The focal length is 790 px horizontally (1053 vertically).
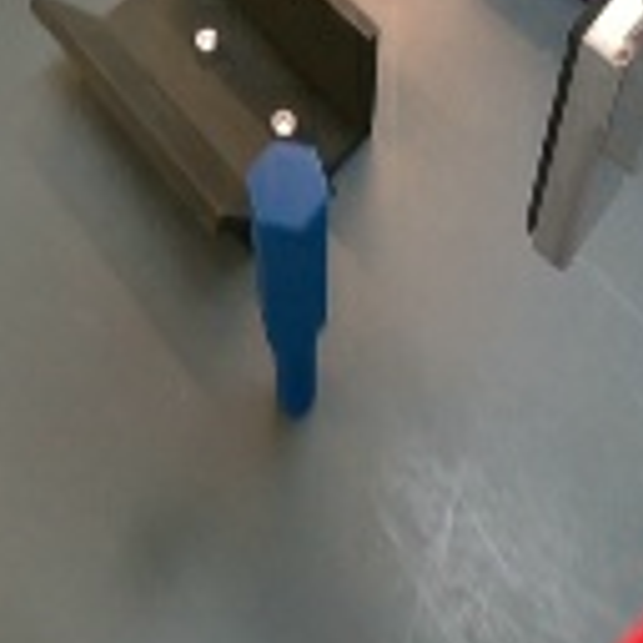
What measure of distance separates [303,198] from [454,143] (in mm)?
148

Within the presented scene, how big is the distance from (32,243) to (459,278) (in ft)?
0.565

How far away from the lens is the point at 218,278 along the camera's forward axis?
313mm

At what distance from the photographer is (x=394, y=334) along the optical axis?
30.4cm

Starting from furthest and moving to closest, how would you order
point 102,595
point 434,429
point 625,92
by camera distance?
1. point 434,429
2. point 102,595
3. point 625,92

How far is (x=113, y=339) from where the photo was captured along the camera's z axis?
30.4cm

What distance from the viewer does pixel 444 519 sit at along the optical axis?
278 millimetres

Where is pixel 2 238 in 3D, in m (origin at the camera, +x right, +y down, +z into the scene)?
(-0.129, -0.026, 0.320)

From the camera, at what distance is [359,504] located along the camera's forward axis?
0.280m

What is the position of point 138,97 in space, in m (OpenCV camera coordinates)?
(-0.073, -0.067, 0.310)

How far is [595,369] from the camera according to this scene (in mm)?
298

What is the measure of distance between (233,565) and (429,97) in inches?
6.83

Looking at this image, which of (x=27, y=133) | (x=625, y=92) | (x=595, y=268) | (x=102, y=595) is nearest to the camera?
(x=625, y=92)

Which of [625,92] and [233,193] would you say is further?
[233,193]

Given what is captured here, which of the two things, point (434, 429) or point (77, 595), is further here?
point (434, 429)

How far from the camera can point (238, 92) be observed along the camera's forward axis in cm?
33.9

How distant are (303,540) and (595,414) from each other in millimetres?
113

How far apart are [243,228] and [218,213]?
0.061 ft

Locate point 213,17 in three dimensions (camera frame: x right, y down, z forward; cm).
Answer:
(-5.0, -10.6, 35.5)

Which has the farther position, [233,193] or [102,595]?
[233,193]

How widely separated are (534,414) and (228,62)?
0.173 m

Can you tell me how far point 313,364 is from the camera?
0.273m

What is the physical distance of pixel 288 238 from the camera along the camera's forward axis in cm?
20.7
